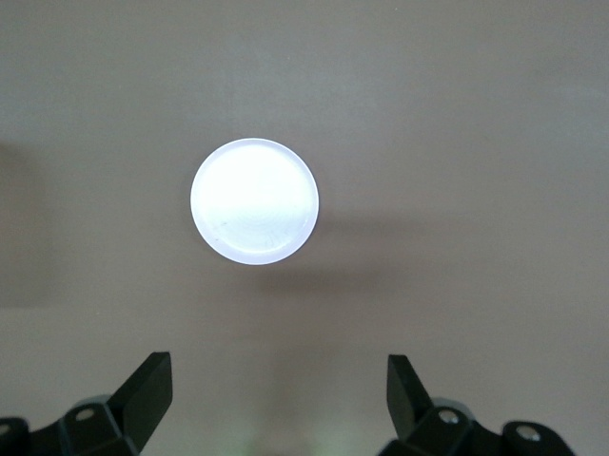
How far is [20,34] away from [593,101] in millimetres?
809

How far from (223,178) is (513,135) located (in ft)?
1.40

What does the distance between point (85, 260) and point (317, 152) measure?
394 millimetres

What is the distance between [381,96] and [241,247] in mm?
300

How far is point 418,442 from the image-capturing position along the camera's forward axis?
0.09m

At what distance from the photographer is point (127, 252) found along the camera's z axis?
1.848 ft

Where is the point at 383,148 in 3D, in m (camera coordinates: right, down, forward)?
(0.112, -0.118, 0.536)

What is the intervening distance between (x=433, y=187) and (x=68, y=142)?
54.0 centimetres

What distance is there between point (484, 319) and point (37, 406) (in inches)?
29.64

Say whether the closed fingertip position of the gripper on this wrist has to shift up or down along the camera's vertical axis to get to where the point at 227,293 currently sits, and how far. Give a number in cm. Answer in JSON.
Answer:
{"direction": "down", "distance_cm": 4.0}

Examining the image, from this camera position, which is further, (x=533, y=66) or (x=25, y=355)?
(x=25, y=355)

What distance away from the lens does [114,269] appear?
1.866 feet

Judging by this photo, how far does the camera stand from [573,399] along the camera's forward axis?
61.3 cm

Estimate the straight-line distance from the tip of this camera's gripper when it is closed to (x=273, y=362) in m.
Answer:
0.47

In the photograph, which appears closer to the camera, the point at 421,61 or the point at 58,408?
the point at 421,61

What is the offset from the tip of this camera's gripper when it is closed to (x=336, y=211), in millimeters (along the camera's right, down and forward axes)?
(55, -87, 389)

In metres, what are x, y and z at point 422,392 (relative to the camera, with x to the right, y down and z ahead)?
(0.037, 0.053, 0.118)

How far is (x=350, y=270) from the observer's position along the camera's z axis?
22.46 inches

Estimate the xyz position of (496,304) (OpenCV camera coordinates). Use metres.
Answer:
(0.301, 0.119, 0.582)

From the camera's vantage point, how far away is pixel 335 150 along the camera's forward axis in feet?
1.76

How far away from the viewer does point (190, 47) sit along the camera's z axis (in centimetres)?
50.7

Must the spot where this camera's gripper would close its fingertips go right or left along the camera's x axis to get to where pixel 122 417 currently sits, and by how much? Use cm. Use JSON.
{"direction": "left", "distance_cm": 4.6}

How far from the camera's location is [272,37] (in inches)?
19.88

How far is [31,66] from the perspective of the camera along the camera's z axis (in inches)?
20.09

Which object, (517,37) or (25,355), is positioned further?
(25,355)
